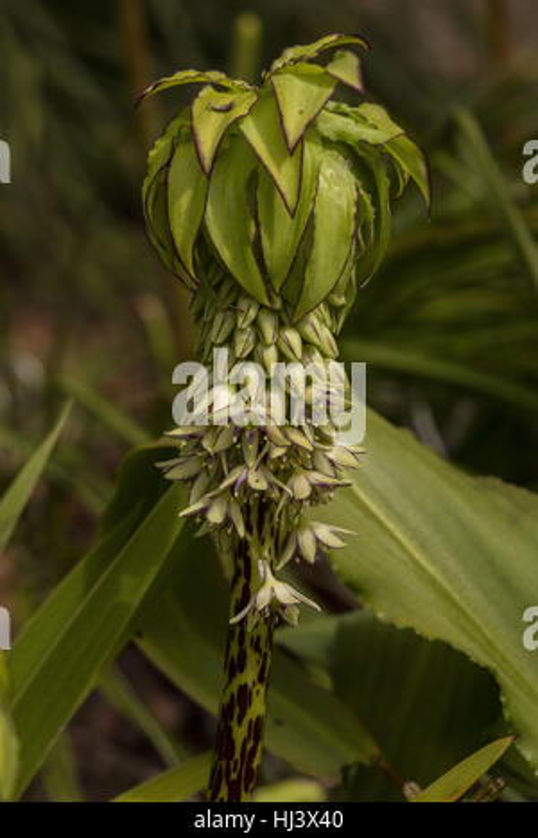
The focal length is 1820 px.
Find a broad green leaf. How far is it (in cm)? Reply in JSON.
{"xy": [85, 630], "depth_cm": 58.0}
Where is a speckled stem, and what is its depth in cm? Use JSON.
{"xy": [242, 691], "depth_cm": 51.8}
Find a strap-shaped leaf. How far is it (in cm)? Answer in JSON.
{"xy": [235, 216], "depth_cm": 47.1}
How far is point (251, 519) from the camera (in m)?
0.500
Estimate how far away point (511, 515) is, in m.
0.617
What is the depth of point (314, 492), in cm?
49.1
